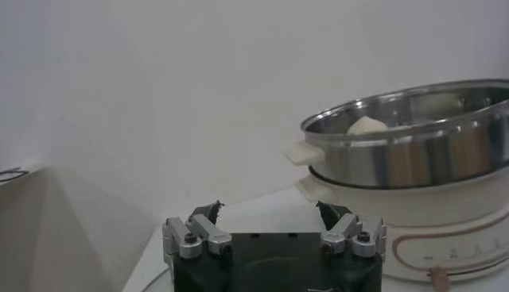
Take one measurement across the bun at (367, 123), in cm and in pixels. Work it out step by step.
Physical size ~ 5.5 cm
Edges: (350, 126), (382, 122)
Size in pixels = sqrt((382 - 350)**2 + (126 - 122)**2) = 32 px
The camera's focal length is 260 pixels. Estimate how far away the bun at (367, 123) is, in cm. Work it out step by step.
Distance = focal length * physical size / size in pixels = 260 * 5.5 / 32 = 44.7 cm
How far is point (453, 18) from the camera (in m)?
0.688
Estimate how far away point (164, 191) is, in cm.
72.3
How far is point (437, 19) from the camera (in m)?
0.685
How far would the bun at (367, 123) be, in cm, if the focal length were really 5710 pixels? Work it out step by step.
Distance = focal length * physical size / size in pixels = 5710 * 5.5 / 32 = 981.4 cm
